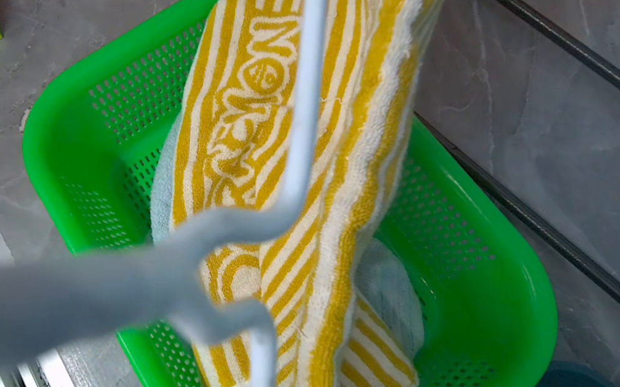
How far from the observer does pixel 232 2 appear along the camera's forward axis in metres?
0.301

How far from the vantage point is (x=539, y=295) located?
1.007ft

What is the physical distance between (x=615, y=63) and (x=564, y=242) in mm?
221

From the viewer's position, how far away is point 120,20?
1.499 ft

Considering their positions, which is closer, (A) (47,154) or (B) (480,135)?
(A) (47,154)

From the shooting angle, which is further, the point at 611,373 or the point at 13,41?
the point at 13,41

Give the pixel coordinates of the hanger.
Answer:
[302,69]

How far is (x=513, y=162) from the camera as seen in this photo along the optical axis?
0.456 m

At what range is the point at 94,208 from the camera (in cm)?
32.6

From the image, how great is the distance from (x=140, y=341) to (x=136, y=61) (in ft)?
0.711

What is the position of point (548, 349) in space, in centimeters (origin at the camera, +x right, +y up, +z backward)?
(15.3, -9.6, -29.5)

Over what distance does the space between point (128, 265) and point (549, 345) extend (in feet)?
1.019

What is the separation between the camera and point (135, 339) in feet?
0.850

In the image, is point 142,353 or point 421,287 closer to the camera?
point 142,353

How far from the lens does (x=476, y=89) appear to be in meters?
0.479

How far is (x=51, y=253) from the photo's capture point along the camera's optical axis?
364 millimetres

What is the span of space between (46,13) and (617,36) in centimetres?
64.8

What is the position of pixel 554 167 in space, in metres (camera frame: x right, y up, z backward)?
(0.240, 0.023, -0.459)
